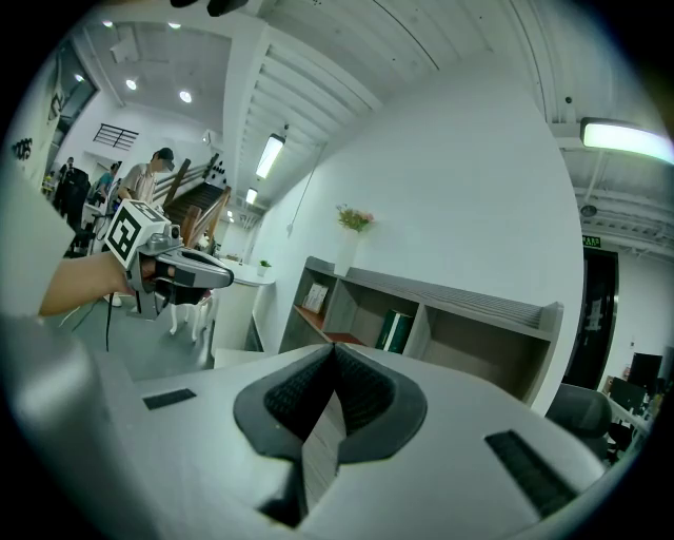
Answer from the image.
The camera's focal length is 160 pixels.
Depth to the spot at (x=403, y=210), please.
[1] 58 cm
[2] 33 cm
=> 1
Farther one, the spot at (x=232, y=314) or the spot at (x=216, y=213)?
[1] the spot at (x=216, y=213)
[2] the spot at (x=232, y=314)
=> 1
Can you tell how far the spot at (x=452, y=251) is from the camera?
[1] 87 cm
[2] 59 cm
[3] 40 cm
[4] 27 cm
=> 3
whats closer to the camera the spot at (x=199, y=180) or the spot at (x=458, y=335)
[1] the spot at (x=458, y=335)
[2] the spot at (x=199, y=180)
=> 1
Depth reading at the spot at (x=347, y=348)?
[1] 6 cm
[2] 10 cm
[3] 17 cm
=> 2
